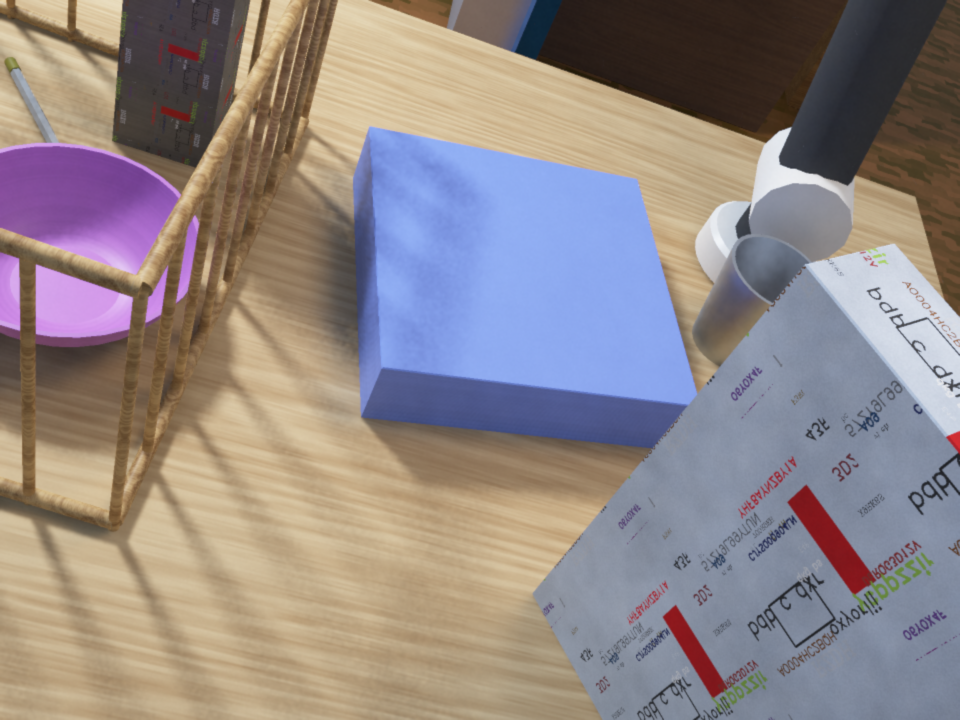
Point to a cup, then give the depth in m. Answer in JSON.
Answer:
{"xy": [738, 299], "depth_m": 0.754}

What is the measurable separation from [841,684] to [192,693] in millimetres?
317

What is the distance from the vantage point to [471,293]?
0.689 meters

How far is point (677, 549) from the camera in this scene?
504 millimetres

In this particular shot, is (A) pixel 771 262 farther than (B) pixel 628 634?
Yes

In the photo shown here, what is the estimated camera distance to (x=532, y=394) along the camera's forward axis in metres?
0.663

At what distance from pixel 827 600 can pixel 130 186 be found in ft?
1.634

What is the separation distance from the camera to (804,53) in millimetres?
2114

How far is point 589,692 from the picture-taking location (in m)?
0.595

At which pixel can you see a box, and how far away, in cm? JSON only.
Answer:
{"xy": [511, 296], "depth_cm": 70.0}

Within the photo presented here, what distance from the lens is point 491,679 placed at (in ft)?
1.914

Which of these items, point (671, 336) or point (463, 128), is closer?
point (671, 336)

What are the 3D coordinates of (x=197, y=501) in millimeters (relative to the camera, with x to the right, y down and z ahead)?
(-164, 82, 591)

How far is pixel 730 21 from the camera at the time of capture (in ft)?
6.814

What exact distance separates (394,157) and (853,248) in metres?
0.476

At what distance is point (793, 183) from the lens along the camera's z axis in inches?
30.68

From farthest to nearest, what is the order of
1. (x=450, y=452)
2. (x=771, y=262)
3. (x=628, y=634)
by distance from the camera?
(x=771, y=262) → (x=450, y=452) → (x=628, y=634)

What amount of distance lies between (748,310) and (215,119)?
1.340 feet

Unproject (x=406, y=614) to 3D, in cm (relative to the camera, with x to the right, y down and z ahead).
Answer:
(-4.3, 14.7, 59.1)
